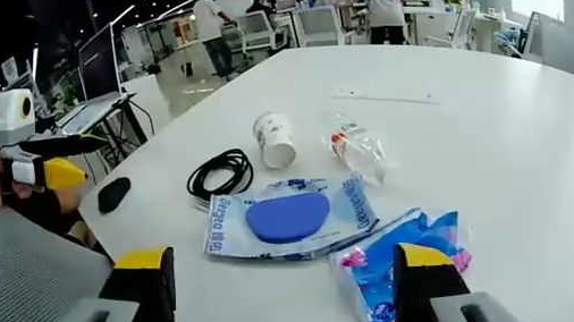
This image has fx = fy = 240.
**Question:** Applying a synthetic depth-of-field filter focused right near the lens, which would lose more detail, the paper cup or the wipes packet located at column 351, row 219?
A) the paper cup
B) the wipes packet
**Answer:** A)

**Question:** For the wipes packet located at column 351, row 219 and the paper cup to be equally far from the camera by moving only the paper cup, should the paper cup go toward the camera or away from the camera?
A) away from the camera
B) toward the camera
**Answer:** B)

